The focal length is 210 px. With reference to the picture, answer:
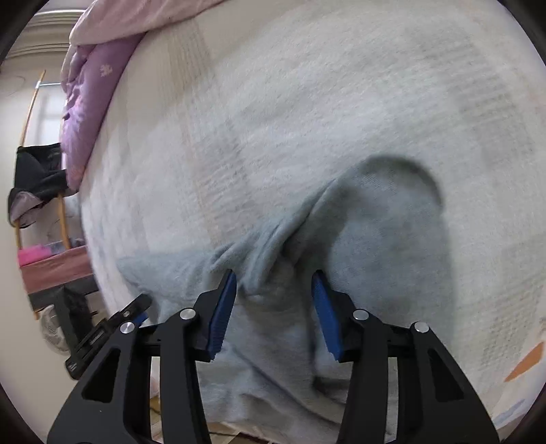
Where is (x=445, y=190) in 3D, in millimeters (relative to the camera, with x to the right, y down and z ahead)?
(102, -19, 92)

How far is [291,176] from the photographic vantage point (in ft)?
0.48

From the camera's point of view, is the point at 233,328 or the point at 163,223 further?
the point at 163,223

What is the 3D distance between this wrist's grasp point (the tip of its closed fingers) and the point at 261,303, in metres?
0.02

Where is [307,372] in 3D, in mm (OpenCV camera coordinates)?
(27, 118, 133)

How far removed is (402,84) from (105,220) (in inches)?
25.05

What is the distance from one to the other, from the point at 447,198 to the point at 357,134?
7.1cm

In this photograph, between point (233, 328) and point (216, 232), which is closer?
point (233, 328)

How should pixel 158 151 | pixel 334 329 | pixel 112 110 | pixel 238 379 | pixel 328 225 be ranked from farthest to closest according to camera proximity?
pixel 112 110 > pixel 158 151 > pixel 238 379 > pixel 328 225 > pixel 334 329

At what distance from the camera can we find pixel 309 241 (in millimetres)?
117

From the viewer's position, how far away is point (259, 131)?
15.7 cm

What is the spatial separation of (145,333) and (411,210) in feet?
0.47

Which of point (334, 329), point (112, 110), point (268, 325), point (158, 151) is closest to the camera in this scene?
point (334, 329)

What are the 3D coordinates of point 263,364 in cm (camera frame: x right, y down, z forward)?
(-0.8, 11.6, 14.4)

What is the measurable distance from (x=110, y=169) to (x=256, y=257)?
45.5 cm

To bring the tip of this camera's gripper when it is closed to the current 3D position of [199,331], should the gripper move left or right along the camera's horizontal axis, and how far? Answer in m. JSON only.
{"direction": "left", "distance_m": 0.030}

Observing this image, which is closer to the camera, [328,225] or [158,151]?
[328,225]

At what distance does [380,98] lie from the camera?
0.11 meters

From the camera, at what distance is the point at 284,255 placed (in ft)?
0.41

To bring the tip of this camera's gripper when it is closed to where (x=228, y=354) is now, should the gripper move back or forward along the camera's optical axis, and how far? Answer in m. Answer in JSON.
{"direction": "forward", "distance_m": 0.031}

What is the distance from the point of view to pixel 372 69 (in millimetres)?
103

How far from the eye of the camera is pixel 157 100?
232 mm

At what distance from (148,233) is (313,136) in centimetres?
27.1

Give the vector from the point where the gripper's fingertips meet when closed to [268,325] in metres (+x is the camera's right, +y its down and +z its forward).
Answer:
(-0.004, 0.036, 0.006)

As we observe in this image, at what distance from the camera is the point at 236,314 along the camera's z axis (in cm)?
14.6

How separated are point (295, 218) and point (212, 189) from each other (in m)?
0.10

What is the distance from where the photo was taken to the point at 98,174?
436mm
